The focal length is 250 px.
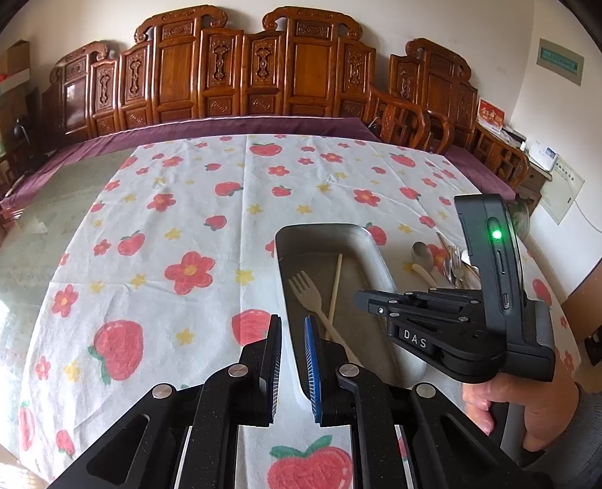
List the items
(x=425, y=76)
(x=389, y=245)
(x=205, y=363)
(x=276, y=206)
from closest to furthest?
(x=205, y=363) → (x=389, y=245) → (x=276, y=206) → (x=425, y=76)

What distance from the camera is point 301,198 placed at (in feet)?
1.443

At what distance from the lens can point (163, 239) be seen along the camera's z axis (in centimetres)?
33.4

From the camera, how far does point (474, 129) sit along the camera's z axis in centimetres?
125.5

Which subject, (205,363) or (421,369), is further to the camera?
(205,363)

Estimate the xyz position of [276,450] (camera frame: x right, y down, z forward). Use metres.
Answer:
(-0.021, 0.187, 0.168)

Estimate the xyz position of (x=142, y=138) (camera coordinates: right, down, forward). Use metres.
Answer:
(-0.723, -0.508, 0.905)

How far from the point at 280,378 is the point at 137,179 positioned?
49.7cm

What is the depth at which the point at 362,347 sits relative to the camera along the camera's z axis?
0.833 ft

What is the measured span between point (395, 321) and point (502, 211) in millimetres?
97

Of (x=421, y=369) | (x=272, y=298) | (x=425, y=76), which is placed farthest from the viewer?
(x=425, y=76)

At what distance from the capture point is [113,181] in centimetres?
44.5

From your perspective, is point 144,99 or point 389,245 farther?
point 144,99

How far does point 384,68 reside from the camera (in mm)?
1116

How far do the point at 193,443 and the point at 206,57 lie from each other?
1426mm

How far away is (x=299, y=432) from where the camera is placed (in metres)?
0.183

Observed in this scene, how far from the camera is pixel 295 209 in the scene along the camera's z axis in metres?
0.415

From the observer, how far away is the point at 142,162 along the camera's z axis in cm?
51.0

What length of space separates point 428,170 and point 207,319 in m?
0.674

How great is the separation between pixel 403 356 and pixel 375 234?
0.213 m

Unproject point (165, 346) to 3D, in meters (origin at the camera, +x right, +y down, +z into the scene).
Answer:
(-0.149, 0.110, 0.226)

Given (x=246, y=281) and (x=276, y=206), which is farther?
(x=276, y=206)

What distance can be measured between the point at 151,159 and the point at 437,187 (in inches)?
28.78
